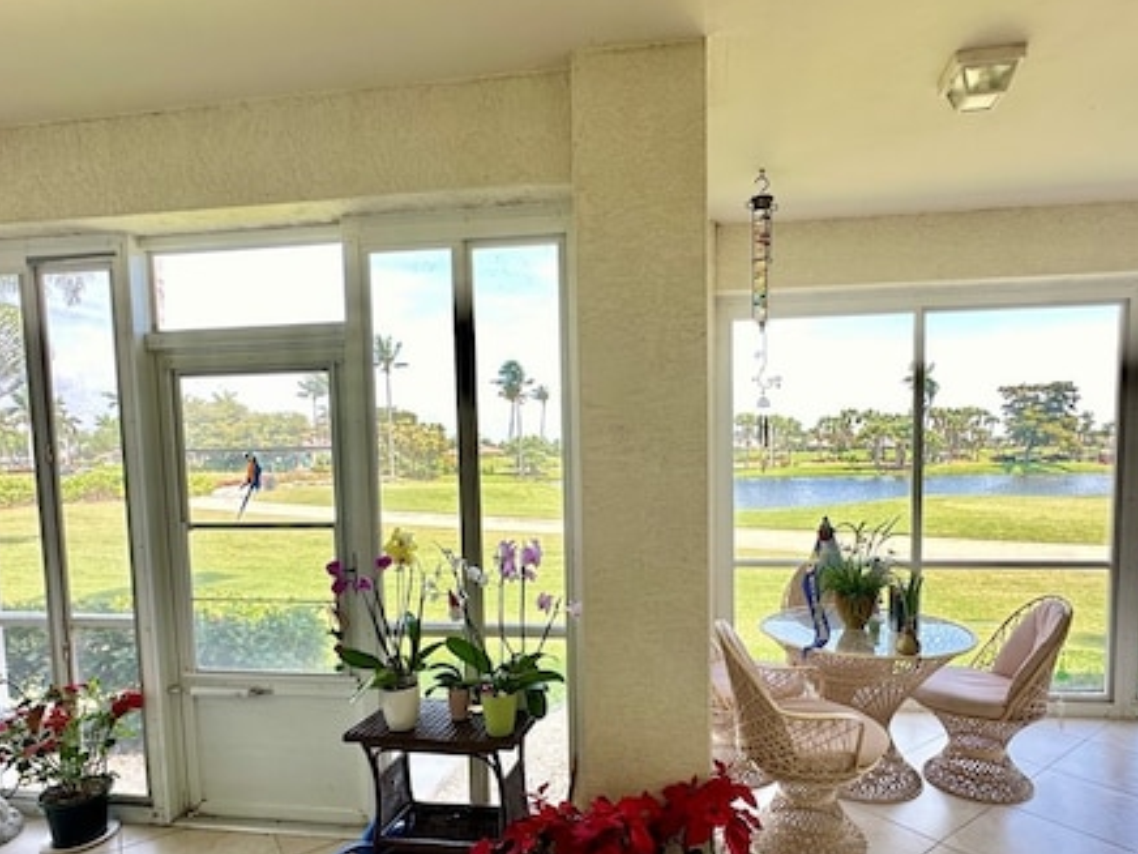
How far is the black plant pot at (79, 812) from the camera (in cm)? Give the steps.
Edges: (80, 778), (80, 850)
Actual span: about 28.2 cm
Span in pixels = 850 - 778 = 72 px
Focal length: about 660 px
Depth = focal length * actual span / span in pixels = 660 * 28.2 / 72 = 258.5 cm
